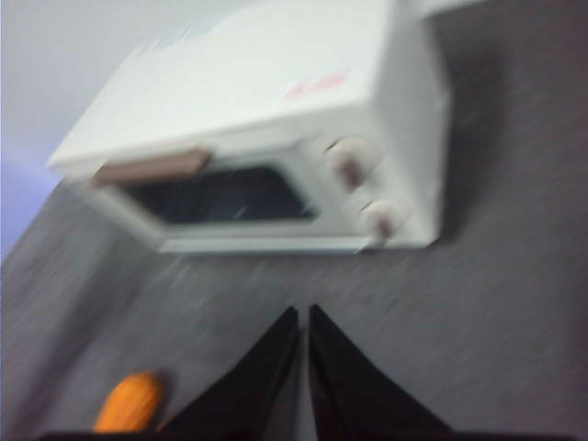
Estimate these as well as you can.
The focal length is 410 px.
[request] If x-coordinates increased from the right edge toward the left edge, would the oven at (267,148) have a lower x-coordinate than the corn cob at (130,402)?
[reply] yes
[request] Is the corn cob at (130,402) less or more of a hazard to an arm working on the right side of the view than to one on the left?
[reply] less
